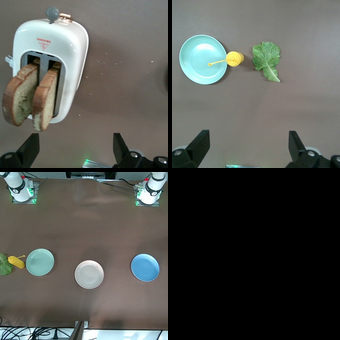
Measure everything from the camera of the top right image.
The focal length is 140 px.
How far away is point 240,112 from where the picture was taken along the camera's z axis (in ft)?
2.02

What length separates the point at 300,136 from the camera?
2.042 feet

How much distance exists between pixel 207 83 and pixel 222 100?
0.10 meters

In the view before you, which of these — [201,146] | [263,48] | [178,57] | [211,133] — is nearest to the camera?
[201,146]

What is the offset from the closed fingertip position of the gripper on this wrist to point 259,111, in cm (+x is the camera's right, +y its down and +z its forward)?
(2.4, 6.3, 44.6)

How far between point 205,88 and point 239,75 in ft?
0.54

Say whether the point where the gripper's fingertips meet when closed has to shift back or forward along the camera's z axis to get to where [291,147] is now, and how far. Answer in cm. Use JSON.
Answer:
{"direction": "back", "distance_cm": 2.9}

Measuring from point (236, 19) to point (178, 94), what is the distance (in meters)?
0.41

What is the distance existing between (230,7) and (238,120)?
480mm

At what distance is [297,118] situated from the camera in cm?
60.6

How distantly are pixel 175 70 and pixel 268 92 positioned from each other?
417mm

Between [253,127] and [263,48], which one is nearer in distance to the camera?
[263,48]

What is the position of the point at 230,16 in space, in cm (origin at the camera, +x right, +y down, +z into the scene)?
(-10.2, -27.0, 54.1)

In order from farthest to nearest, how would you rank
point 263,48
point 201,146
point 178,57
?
point 178,57 > point 263,48 > point 201,146

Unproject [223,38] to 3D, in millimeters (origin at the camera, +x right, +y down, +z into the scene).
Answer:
(-131, -187, 558)

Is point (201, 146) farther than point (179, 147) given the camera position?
No

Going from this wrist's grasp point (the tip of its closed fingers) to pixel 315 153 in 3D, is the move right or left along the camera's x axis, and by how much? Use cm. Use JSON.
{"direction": "right", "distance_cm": 5.3}

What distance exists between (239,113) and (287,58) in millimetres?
316

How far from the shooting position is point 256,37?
0.55m

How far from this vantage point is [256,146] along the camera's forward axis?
643 millimetres

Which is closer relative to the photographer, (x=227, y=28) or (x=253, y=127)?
(x=227, y=28)

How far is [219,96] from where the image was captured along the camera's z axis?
60.6 centimetres

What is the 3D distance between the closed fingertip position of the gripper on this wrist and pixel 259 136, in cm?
50.4

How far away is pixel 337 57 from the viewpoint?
548mm

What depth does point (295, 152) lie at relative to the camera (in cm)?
12.1

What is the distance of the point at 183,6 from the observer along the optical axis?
54.3 cm

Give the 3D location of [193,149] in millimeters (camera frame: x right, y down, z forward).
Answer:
(-53, 56, 115)
